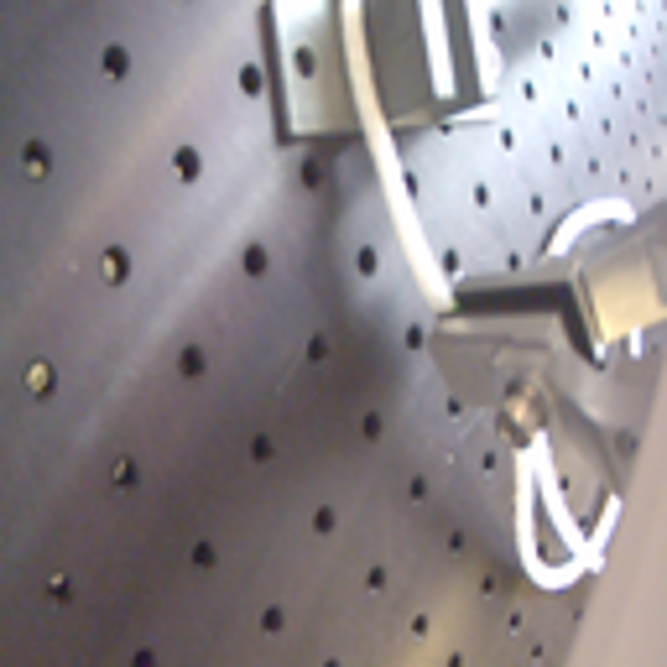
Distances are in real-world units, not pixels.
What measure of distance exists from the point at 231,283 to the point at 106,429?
40 mm

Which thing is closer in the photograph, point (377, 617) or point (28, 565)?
point (28, 565)

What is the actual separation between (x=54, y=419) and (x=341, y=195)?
86 mm

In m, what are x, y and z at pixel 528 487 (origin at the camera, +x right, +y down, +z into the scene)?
(0.065, 0.038, 0.176)

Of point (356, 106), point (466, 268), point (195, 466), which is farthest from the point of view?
point (466, 268)

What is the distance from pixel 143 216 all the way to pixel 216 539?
0.061 m

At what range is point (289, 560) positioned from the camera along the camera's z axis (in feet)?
0.462

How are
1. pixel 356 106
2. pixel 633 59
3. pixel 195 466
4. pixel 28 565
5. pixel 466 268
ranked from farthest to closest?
pixel 633 59 → pixel 466 268 → pixel 356 106 → pixel 195 466 → pixel 28 565

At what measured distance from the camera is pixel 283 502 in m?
0.140

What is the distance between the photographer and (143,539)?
0.118 meters

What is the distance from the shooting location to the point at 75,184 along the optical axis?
0.353 ft

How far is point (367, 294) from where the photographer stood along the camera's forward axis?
15.4 centimetres

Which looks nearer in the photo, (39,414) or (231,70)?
(39,414)

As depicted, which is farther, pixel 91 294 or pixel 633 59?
pixel 633 59

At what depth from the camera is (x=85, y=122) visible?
108 millimetres

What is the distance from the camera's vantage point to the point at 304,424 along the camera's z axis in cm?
14.3

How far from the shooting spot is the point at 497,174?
0.615 feet

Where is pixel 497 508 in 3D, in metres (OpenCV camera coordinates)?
(0.058, 0.047, 0.192)

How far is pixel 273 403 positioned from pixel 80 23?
0.084 metres

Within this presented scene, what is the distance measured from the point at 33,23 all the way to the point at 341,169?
8.4cm

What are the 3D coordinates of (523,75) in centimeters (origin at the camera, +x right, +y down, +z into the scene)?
(7.2, -7.7, 19.7)

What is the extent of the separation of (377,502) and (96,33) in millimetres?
121

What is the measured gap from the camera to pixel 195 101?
123 millimetres
